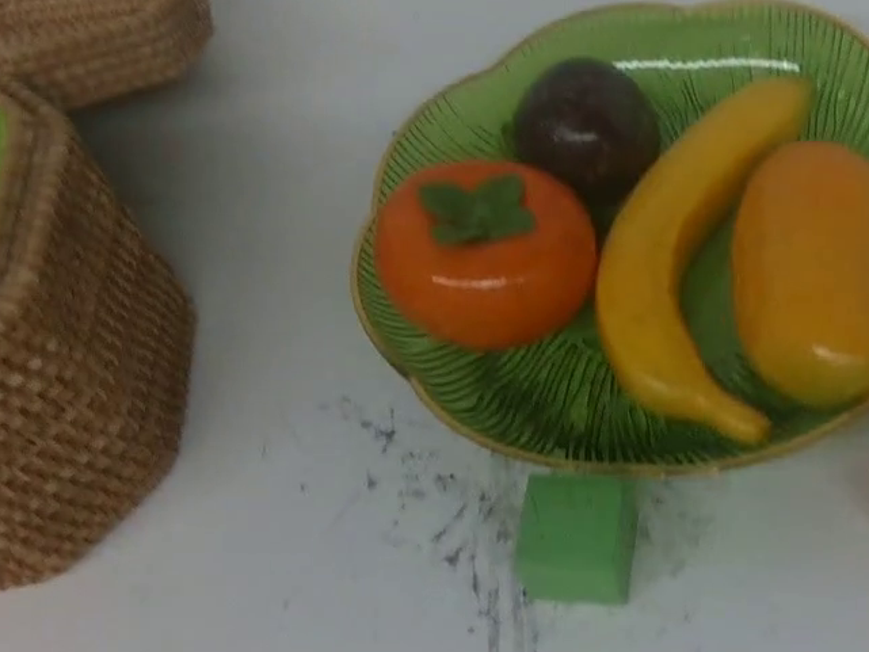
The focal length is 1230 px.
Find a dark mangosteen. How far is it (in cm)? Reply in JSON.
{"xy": [586, 129], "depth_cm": 49.8}
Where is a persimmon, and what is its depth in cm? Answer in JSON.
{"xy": [480, 255], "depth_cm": 45.8}
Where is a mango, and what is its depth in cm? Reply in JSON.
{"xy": [814, 271], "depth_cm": 43.5}
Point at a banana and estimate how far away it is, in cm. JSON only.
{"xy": [669, 248], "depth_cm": 47.9}
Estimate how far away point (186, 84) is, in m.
0.639
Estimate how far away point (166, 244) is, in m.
0.576
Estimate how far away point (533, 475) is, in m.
0.434
